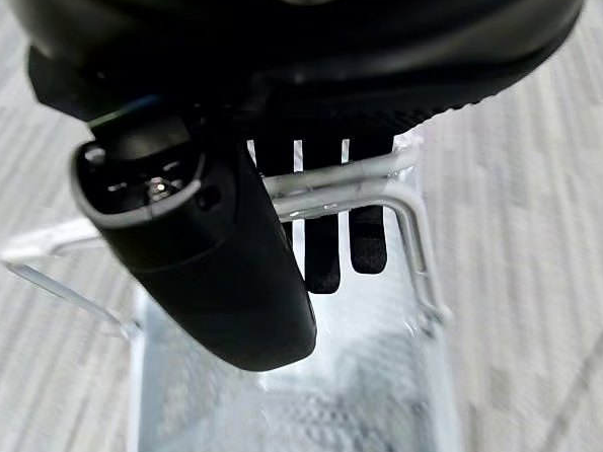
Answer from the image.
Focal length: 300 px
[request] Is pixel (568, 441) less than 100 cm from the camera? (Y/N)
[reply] Y
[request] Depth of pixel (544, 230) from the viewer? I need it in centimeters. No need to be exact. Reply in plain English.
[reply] Pixel (544, 230) appears at a camera distance of 65 cm.
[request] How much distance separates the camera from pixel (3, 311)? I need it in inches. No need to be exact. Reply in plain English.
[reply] The distance from the camera to pixel (3, 311) is 32 in.
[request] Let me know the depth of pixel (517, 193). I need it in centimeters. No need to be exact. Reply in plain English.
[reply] The distance between the lens and pixel (517, 193) is 70 cm.
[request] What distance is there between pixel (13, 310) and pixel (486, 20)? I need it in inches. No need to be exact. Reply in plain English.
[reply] Measured in 3D, the distance from pixel (13, 310) to pixel (486, 20) is 44 in.
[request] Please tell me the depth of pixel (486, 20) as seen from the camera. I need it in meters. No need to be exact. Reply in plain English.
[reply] Pixel (486, 20) lies at roughly 0.05 m from the camera.
